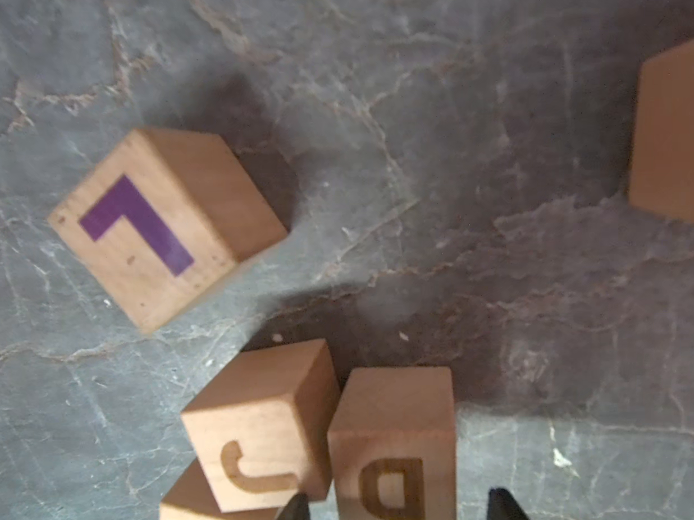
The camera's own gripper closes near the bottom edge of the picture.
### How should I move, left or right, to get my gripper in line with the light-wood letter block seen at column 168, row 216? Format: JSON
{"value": "left"}

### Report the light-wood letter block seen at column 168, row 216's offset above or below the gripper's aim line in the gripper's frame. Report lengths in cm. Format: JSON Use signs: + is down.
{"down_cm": -6.8}

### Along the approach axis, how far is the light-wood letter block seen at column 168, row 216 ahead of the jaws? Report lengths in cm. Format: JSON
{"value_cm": 1.1}

